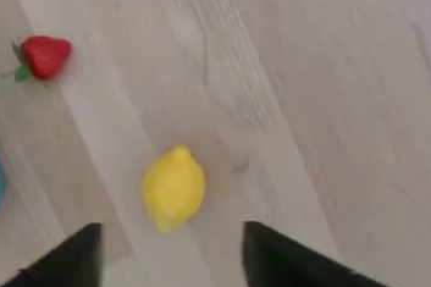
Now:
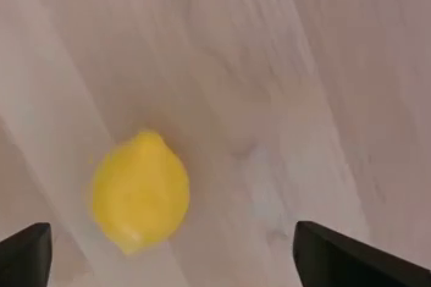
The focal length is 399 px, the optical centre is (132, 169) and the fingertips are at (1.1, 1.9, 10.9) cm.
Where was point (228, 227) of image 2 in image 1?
[231, 221]
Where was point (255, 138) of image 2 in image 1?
[248, 159]
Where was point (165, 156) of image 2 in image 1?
[190, 161]
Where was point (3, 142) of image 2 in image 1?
[84, 158]
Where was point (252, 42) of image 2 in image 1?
[243, 96]
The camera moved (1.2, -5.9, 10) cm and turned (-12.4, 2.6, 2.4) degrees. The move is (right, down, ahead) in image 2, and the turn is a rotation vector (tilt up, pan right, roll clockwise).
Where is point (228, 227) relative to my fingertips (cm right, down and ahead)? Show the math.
Same point in image 1: (231, 221)
Lens distortion: small
Corrected for the turn = (231, 221) rotated by (12.4, -2.6, -2.4) degrees = (212, 130)
Disparity in y = 130 - 227 = -97 px
Pixels from centre = 130 - 169 = -39 px
Depth = (focal length * move down - pixels from centre * move ahead) / disparity = (399 * (-5.9) - (-39) * 10) / (-97) = (-2354.1 - (-390)) / (-97) = -1964.1 / (-97) = 20.2 cm
Right of the camera = (x - centre x) * depth / focal length = (228 - 132) * 20.2 / 399 = 4.9 cm
Down from the camera = (y - centre y) * depth / focal length = (227 - 169) * 20.2 / 399 = 2.9 cm
Offset = (right, down, depth) - fingertips = (4.9, 2.9, 20.2) - (1.1, 1.9, 10.9) = (3.8, 1.0, 9.3) cm
Is that point where the fingertips would close? no
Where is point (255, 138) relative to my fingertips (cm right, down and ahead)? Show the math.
Same point in image 1: (248, 159)
Lens distortion: small
Corrected for the turn = (248, 159) rotated by (12.4, -2.6, -2.4) degrees = (229, 67)
Disparity in y = 67 - 138 = -71 px
Pixels from centre = 67 - 169 = -102 px
Depth = (focal length * move down - pixels from centre * move ahead) / disparity = (399 * (-5.9) - (-102) * 10) / (-71) = (-2354.1 - (-1020)) / (-71) = -1334.1 / (-71) = 18.8 cm
Right of the camera = (x - centre x) * depth / focal length = (255 - 132) * 18.8 / 399 = 5.8 cm
Down from the camera = (y - centre y) * depth / focal length = (138 - 169) * 18.8 / 399 = -1.5 cm
Offset = (right, down, depth) - fingertips = (5.8, -1.5, 18.8) - (1.1, 1.9, 10.9) = (4.7, -3.4, 7.9) cm
Is that point where the fingertips would close? no
